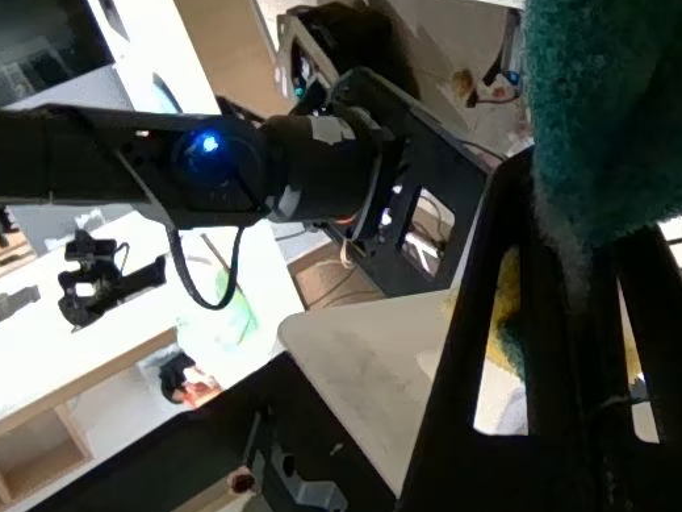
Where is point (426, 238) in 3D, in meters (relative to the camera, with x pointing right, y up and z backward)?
(0.069, 0.014, -0.673)

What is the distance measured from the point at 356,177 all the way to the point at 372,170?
0.015 m

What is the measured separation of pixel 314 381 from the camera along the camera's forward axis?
355 mm

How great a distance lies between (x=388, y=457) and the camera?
32.1cm

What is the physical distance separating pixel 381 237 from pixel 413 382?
347 millimetres

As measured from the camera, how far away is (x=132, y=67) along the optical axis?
151.2 cm

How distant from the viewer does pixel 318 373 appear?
0.358 meters

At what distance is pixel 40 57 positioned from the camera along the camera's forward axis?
1.437m

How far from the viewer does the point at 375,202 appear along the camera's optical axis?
68.4cm

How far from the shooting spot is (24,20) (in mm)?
1396

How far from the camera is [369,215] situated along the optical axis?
688mm

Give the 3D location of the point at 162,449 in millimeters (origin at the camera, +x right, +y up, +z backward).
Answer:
(-68, -76, -353)

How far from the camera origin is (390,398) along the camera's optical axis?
1.149 feet

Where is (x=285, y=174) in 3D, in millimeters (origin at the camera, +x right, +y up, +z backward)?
(-38, 61, -641)
